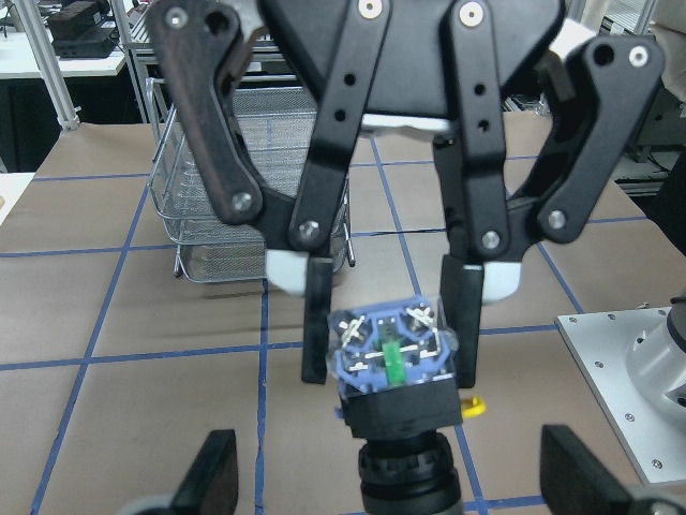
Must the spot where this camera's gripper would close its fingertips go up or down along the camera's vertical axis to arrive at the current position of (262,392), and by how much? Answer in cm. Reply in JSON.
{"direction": "down", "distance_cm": 11.4}

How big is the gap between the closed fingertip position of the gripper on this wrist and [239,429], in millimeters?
490

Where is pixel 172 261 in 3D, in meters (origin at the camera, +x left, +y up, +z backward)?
(0.291, -0.003, -0.831)

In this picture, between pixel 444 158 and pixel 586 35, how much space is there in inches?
2.00

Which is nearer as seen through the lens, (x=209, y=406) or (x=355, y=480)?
(x=355, y=480)

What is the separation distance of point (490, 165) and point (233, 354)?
23.85 inches

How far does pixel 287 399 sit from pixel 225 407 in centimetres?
7.8

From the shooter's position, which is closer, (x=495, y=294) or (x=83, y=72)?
(x=495, y=294)

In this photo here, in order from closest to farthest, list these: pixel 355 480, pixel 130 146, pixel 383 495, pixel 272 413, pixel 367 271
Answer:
pixel 383 495
pixel 355 480
pixel 272 413
pixel 367 271
pixel 130 146

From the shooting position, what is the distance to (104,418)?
611 mm

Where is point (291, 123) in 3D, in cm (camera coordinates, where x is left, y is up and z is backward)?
(10.2, 25.2, -92.3)

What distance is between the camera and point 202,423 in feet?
2.000

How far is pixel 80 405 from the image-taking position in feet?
2.053

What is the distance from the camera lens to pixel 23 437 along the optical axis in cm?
59.1

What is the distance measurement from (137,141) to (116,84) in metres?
0.787

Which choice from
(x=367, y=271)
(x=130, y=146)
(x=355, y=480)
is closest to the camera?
(x=355, y=480)

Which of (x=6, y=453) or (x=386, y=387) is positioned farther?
(x=6, y=453)

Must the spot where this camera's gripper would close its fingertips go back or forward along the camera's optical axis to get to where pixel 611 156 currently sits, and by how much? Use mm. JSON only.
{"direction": "back", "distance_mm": 18}

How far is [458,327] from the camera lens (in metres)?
0.154

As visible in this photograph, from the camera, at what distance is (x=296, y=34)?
0.131 metres

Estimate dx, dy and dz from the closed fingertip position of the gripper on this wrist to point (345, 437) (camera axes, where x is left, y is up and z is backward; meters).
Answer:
(0.013, -0.156, -0.438)

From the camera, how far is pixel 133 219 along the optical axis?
0.916 m

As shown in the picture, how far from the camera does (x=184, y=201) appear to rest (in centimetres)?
76.1

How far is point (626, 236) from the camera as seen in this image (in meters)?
0.906

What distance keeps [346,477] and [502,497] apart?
0.173 metres

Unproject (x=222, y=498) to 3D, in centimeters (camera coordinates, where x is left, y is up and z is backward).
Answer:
(3.2, -6.3, -13.0)

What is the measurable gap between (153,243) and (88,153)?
378 mm
